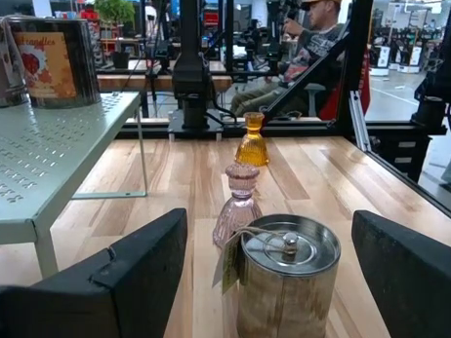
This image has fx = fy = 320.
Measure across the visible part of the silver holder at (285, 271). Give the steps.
True span ~ 9.3 cm
Opposite edges: (223, 280), (335, 280)
Span in the image = 335 - 223 = 112 px
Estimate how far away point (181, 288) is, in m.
0.332
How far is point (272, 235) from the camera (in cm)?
26.2
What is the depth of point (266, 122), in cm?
78.4
